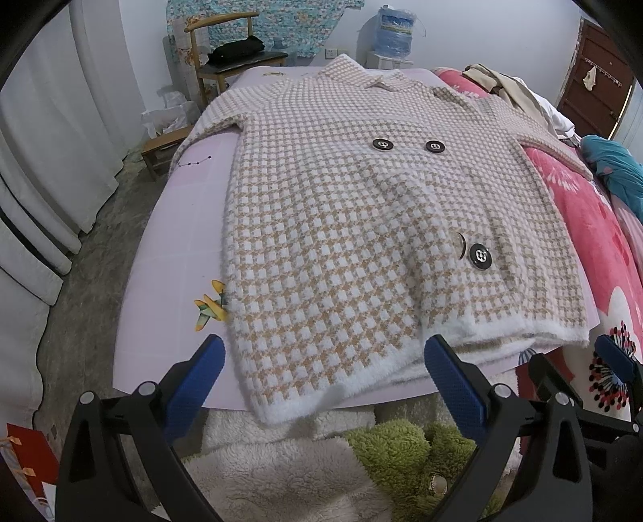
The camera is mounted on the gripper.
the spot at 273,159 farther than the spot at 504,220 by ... 2.4 inches
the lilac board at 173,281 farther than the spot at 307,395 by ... 1.9 inches
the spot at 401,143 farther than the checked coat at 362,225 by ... 3.1 inches
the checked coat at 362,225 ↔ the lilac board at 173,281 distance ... 7.3 inches
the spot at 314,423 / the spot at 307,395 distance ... 1.6 inches
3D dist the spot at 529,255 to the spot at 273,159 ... 12.1 inches
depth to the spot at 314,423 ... 6.8 inches
